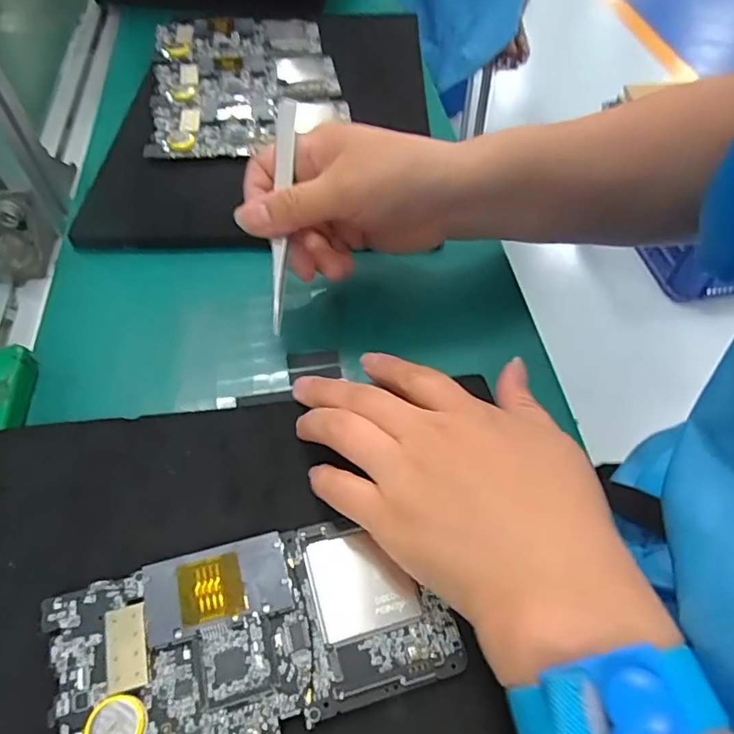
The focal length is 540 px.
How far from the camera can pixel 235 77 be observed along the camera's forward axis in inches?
18.41

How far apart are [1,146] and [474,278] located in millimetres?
301

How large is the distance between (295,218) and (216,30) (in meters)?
0.346

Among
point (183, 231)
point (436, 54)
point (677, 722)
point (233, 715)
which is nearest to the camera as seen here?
point (677, 722)

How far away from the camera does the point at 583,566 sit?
17.4 cm

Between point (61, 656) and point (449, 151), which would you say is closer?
point (61, 656)

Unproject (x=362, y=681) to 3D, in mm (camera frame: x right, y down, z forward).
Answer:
(-2, 121, 204)

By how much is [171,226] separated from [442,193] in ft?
0.627

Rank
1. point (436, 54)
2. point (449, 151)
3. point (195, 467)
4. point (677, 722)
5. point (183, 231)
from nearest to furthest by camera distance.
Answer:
point (677, 722)
point (195, 467)
point (449, 151)
point (183, 231)
point (436, 54)

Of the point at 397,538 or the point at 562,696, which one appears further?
the point at 397,538

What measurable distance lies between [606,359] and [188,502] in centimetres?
114.1

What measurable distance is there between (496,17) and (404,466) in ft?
3.436

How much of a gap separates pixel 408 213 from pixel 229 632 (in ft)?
0.697

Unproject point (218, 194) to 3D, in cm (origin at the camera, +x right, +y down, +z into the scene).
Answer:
(-10.6, -12.3, 39.0)

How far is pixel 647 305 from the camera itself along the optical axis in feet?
3.691

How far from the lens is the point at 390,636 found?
0.215m

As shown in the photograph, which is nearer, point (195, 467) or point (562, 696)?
point (562, 696)

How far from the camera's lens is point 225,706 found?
7.73 inches

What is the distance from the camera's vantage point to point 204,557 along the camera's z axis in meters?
0.225

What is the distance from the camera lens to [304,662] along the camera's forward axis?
207 mm

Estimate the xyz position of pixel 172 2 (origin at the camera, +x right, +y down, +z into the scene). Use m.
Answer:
(-0.204, -0.382, 0.580)

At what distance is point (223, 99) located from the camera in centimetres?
44.7

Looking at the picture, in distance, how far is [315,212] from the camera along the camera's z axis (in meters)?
0.280
